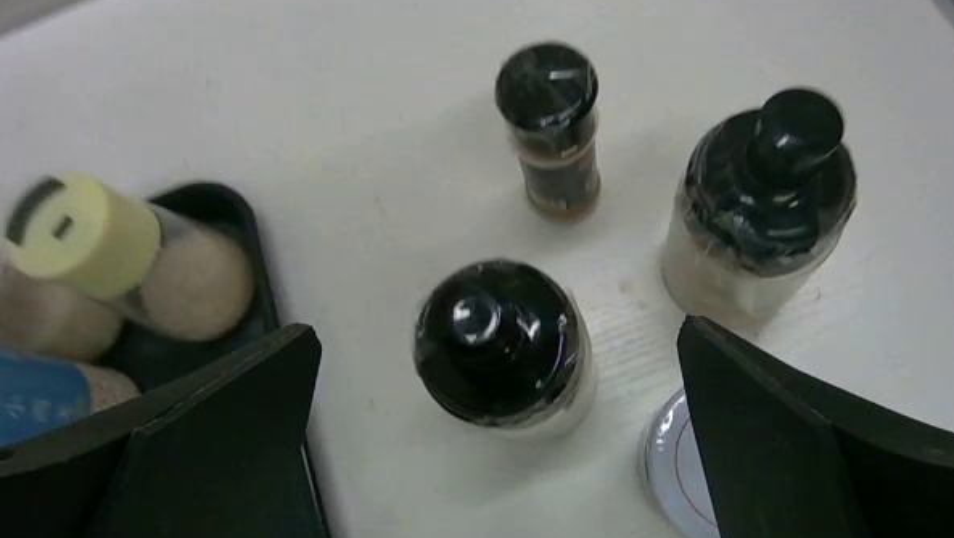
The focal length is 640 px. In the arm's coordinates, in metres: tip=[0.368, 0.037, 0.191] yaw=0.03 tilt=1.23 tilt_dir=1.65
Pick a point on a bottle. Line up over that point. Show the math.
Bottle: at (763, 208)
Spot straight below the gripper: (531, 376)
Offset right in the picture ~ 0.080 m
Offset up in the picture ~ 0.054 m
Picture right, in the arm's axes = (cos(yaw), sin(yaw)) = (cos(0.03), sin(0.03)) = (1.000, 0.030)
Picture up, in the arm's axes = (-sin(yaw), cos(yaw)) = (-0.030, 1.000)
Move = offset right * picture right + offset up * picture up = 0.080 * (1.000, 0.030) + 0.054 * (-0.030, 1.000) = (0.078, 0.056) m
New position = tip + move = (0.368, 0.037) + (0.078, 0.056) = (0.446, 0.093) m
Distance to move = sqrt(0.078**2 + 0.056**2) = 0.096 m
Lined up to begin with (within 0.02 m)? 0.096 >= 0.02, so no
